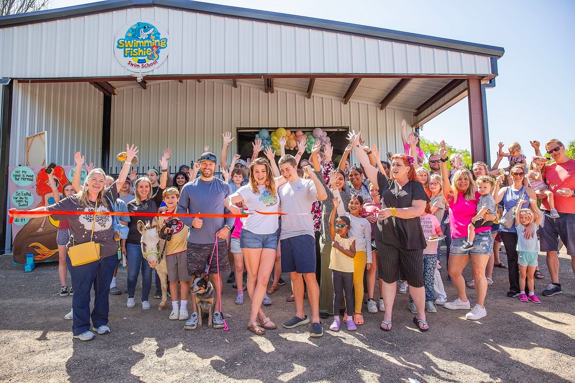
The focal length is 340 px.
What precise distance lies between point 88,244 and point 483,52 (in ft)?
28.8

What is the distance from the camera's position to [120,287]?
18.6ft

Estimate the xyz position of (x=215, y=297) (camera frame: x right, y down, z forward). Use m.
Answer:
(-0.84, 1.24, 4.00)

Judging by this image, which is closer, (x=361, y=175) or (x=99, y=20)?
(x=361, y=175)

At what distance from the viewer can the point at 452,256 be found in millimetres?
4281

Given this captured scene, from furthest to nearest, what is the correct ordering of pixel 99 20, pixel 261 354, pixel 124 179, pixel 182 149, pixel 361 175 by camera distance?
1. pixel 182 149
2. pixel 99 20
3. pixel 361 175
4. pixel 124 179
5. pixel 261 354

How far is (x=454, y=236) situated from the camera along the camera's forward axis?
14.1 ft

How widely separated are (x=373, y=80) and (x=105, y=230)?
878 centimetres

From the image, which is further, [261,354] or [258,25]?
[258,25]

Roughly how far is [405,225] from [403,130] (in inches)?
75.6

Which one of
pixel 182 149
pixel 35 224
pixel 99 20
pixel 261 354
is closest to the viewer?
pixel 261 354

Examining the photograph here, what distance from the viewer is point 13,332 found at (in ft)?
12.4

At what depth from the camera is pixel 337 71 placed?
8.10 m

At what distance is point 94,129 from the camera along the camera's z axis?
11.8m

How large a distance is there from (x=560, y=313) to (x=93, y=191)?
18.8 feet

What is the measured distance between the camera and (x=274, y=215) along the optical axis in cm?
387

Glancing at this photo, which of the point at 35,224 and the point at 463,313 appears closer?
the point at 463,313

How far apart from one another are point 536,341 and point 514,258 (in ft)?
5.76

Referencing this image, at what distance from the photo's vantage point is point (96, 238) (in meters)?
3.67

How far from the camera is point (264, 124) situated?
1245 centimetres

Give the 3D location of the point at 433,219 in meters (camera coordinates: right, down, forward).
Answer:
(1.97, 0.38, 4.59)

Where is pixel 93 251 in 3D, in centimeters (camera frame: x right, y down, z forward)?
(-206, 63, 360)

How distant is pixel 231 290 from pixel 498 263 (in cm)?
523
